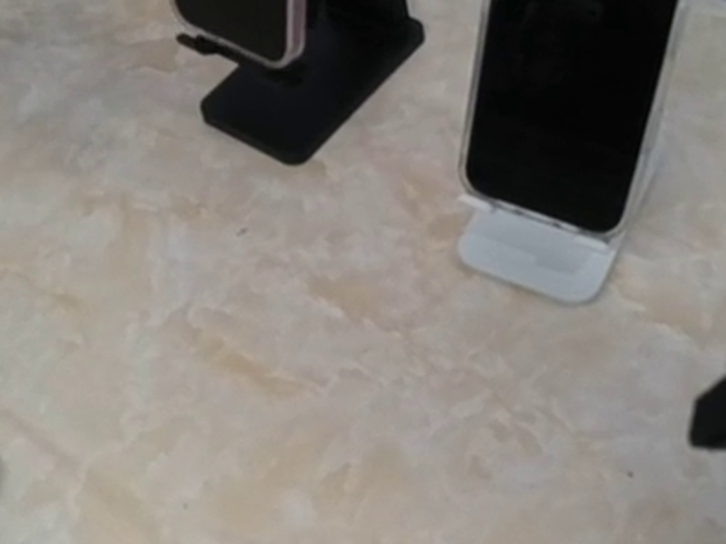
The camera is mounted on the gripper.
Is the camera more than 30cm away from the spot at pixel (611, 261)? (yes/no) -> Yes.
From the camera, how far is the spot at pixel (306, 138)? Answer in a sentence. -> The camera sees the spot at pixel (306, 138) at a depth of 46.3cm.
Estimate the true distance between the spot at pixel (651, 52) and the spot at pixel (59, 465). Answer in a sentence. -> The straight-line distance between the spot at pixel (651, 52) and the spot at pixel (59, 465) is 28.8cm.
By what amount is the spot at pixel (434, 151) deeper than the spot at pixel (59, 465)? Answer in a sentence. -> Compared with the spot at pixel (59, 465), the spot at pixel (434, 151) is farther from the lens by 7.7cm.
